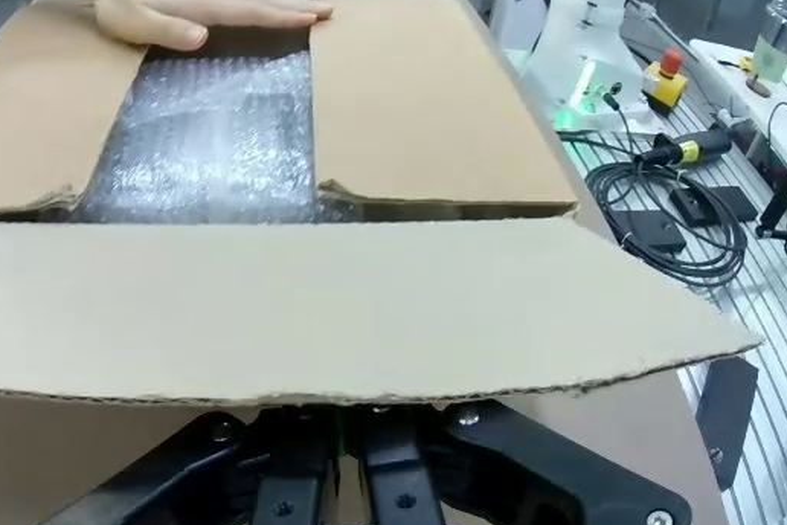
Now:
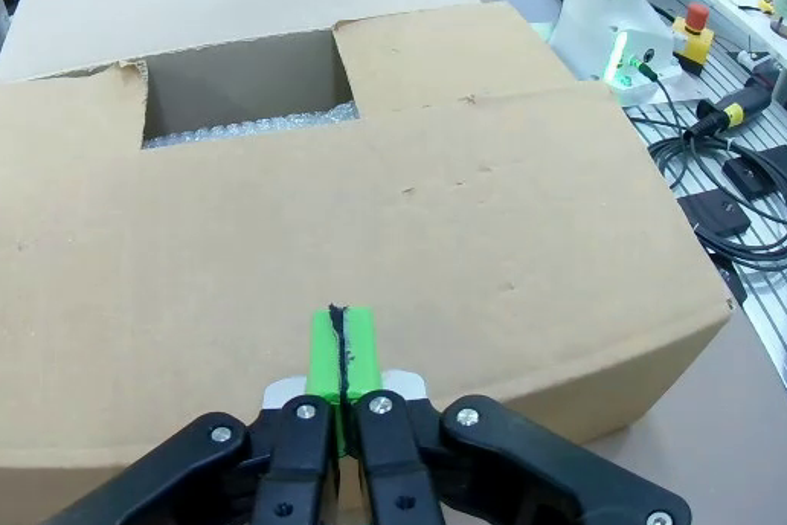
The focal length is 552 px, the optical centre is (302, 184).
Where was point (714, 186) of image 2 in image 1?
[656, 208]
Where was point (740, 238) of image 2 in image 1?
[673, 254]
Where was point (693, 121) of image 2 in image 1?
[647, 149]
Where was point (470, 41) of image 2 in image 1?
[414, 19]
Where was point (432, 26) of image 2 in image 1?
[387, 6]
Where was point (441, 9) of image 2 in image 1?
out of view
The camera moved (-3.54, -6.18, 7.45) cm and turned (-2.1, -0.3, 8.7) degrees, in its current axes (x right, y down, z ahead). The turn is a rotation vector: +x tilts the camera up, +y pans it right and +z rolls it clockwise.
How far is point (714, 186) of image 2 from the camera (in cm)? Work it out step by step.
Match in image 1: (656, 208)
Lens distortion: too large to triangulate
Depth by eye ≈ 52.8 cm
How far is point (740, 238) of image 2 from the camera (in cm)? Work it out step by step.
Match in image 1: (673, 254)
Lens distortion: too large to triangulate
Depth by eye ≈ 46.8 cm
